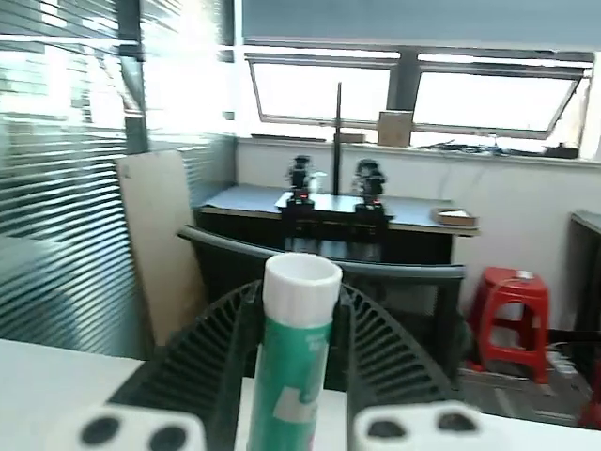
lens-to-glue stick at (293, 377) distance - 0.13 m
far object the spot at (519, 385) vs the spot at (419, 290) - The spot at (519, 385)
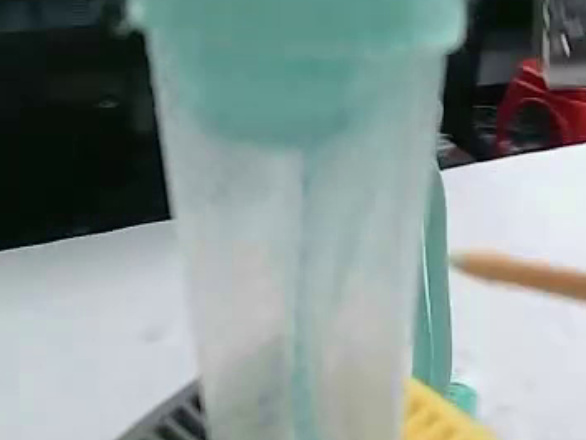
lens-to-spot at (20, 141) distance - 0.63 m
far object the spot at (560, 358) vs the spot at (110, 245) - The spot at (110, 245)
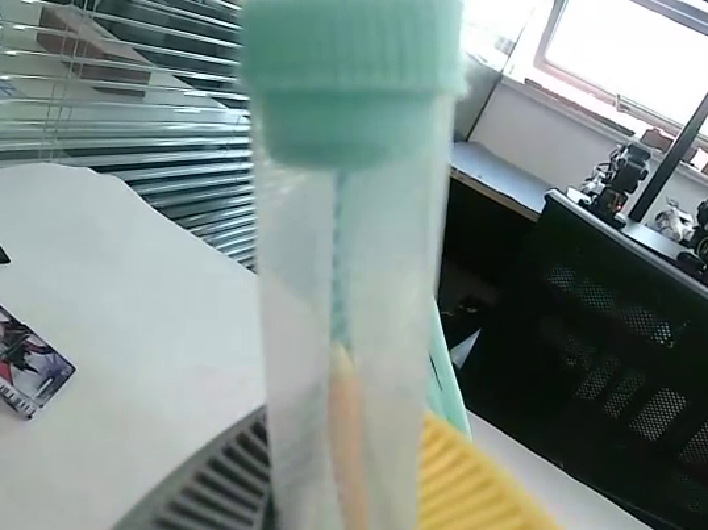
lens-to-spot at (559, 396) distance - 0.66 m
far object the spot at (624, 117) vs the spot at (232, 484) - The spot at (624, 117)
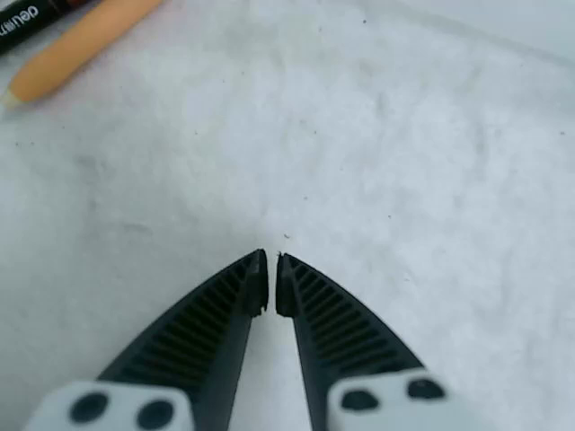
lens-to-orange pencil at (82, 46) distance - 0.16 m
